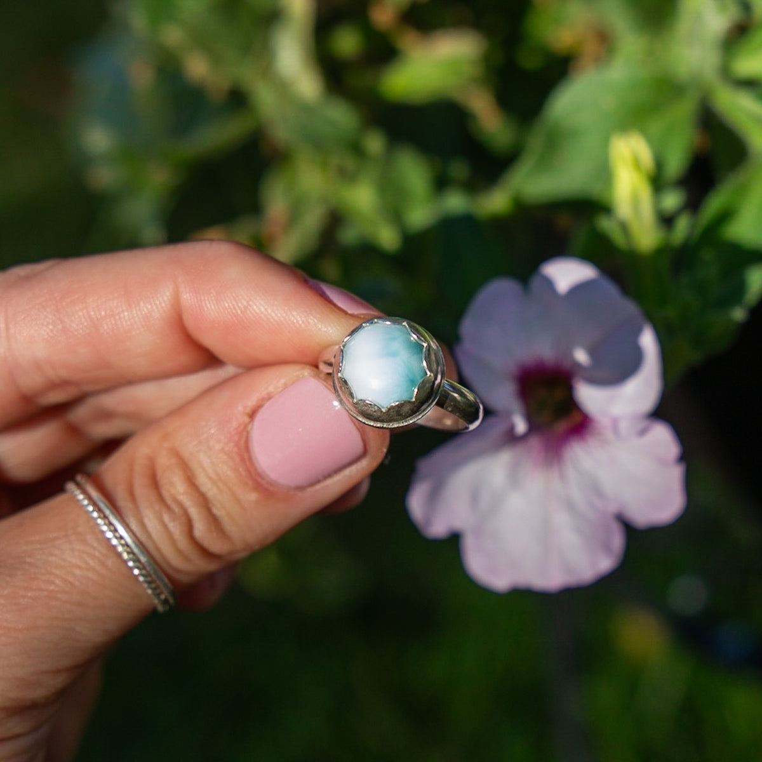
- gripper opening for the bezel setting: 1.3 cm.
- the stacked silver ring at pixel (123, 541) overall length: 2.1 cm.
- the larimar ring at pixel (397, 378) to the bezel setting at pixel (396, 407) straight line: 0.3 cm.
